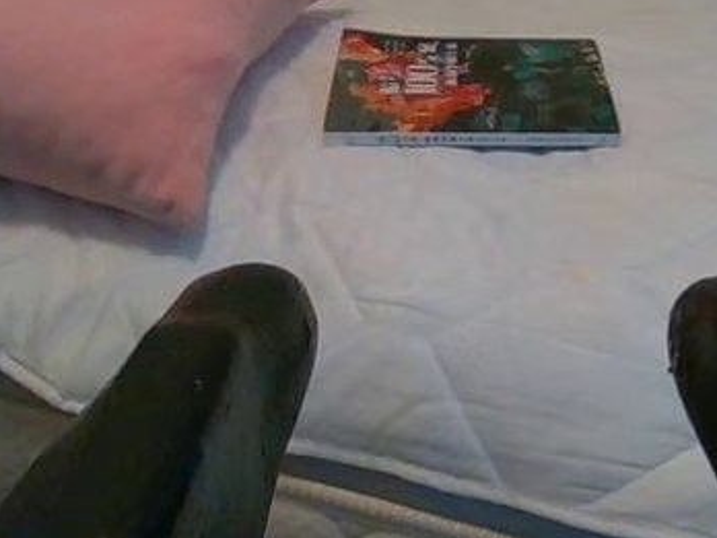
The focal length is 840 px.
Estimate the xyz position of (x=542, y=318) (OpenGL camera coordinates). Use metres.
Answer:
(0.095, -0.025, -0.427)

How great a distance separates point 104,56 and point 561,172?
277 mm

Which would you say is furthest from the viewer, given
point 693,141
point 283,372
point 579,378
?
point 693,141

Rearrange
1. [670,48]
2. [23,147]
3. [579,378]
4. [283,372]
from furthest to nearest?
[670,48] > [23,147] > [579,378] > [283,372]

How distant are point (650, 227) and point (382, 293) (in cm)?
15.9

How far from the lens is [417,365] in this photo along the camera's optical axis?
0.427m

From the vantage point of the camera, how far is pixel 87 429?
0.069 m

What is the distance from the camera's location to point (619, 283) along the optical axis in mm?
437

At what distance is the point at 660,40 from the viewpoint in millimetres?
681

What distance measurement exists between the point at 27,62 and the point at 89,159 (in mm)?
62

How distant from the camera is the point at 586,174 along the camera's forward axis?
1.689ft

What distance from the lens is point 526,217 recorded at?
0.482m

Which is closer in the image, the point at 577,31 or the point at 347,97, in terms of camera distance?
the point at 347,97

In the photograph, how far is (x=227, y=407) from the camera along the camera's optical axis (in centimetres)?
7.1

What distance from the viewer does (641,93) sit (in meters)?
0.603

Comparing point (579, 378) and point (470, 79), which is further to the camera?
point (470, 79)

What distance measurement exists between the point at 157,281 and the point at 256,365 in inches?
16.11

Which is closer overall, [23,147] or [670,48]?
[23,147]

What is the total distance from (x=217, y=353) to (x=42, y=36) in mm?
449

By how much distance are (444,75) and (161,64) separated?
8.25 inches

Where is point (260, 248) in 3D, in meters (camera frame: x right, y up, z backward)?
(-0.054, 0.012, -0.483)

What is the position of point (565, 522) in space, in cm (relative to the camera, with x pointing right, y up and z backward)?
(9.9, -12.0, -39.8)

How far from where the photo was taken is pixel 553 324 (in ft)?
1.392
